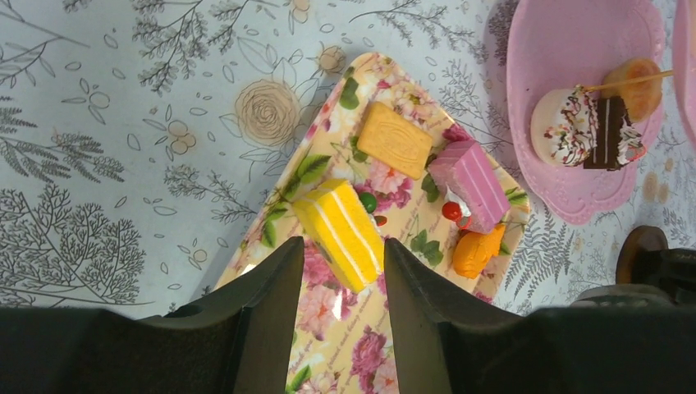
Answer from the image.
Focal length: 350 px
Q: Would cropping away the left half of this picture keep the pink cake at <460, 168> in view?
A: yes
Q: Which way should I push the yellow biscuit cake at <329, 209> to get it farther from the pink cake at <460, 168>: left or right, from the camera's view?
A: left
